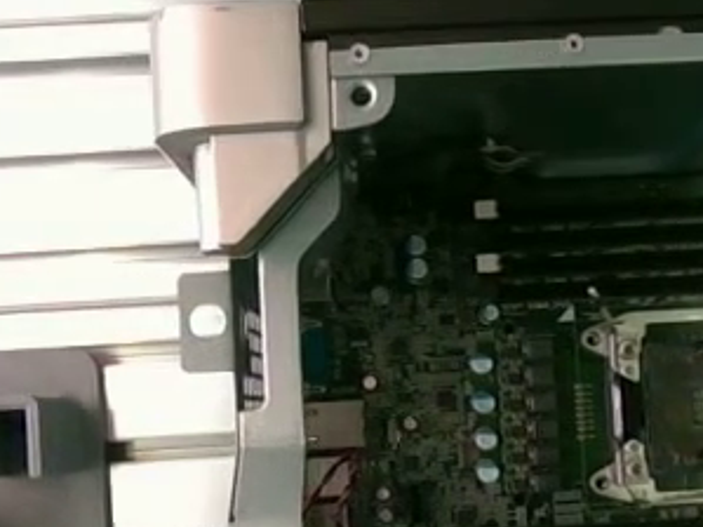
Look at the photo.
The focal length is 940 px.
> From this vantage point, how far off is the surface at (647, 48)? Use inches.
8.7 inches.
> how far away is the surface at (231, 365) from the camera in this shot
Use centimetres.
22.8 centimetres.
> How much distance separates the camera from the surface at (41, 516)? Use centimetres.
37.1 centimetres.
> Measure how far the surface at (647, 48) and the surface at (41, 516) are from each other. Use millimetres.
288 millimetres.
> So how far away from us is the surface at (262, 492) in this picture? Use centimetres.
21.1 centimetres.
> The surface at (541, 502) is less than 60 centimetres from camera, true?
Yes.
